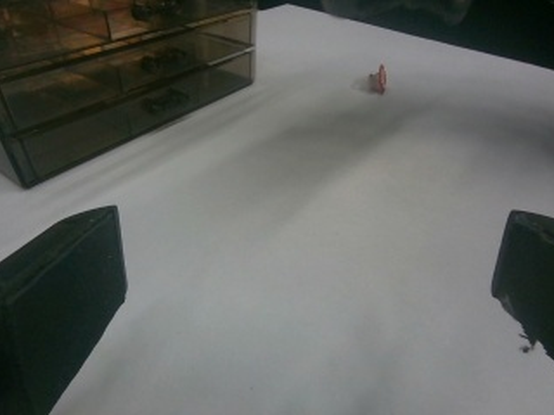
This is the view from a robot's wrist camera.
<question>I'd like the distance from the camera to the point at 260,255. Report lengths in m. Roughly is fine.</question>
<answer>The depth is 0.21 meters.</answer>
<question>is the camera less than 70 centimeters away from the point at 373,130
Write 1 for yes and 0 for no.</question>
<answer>1</answer>
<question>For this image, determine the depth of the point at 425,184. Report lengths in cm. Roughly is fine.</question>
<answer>About 27 centimeters from the camera.</answer>
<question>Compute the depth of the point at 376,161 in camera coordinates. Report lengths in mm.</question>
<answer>About 287 millimeters from the camera.</answer>
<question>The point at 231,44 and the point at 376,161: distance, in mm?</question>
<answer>The distance is about 165 millimeters.</answer>
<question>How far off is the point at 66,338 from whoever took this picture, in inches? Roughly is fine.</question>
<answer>Somewhere near 3 inches.</answer>
